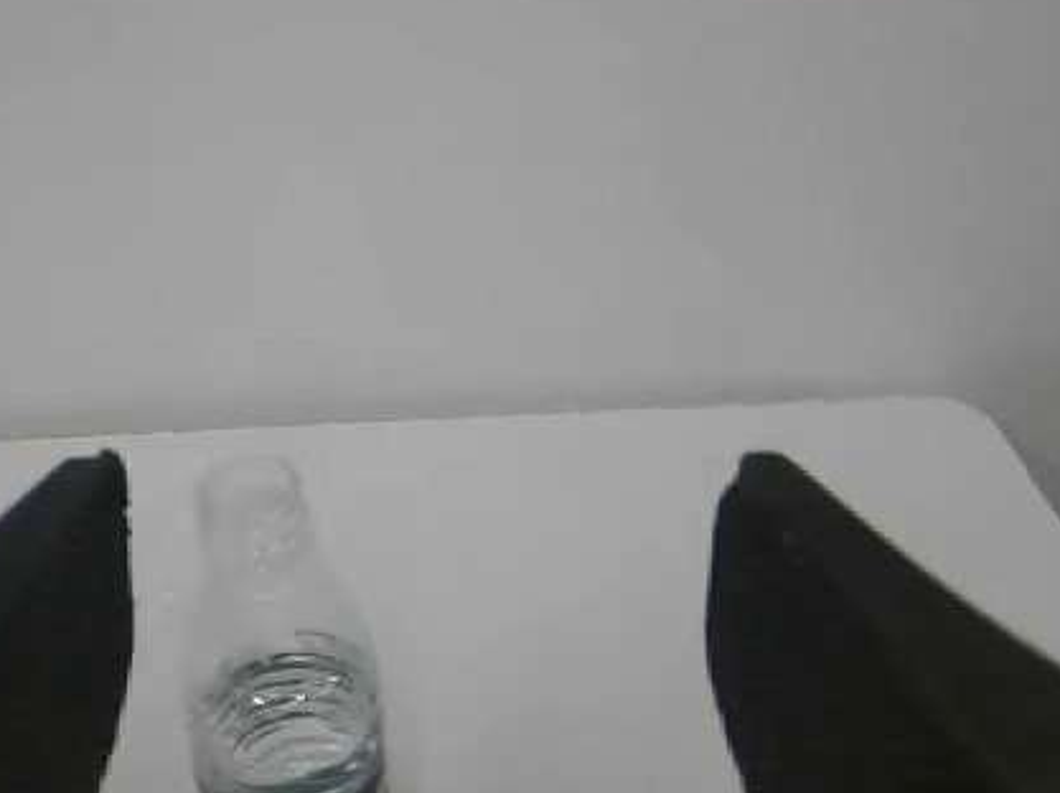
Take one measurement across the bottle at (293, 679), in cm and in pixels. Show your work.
Physical size ≈ 5.4 cm
Edges: (187, 692), (376, 669)
Apparent size = √((376 − 187)² + (692 − 669)²) = 190 px
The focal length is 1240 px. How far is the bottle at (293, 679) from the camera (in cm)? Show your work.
Distance from the camera = focal length × physical size ÷ apparent size = 1240 × 5.4 ÷ 190 = 35.2 cm
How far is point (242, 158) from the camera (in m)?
0.61
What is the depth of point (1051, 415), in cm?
67.0
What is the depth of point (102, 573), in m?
0.11
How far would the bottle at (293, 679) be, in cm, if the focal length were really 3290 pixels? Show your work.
Distance from the camera = focal length × physical size ÷ apparent size = 3290 × 5.4 ÷ 190 = 93.5 cm
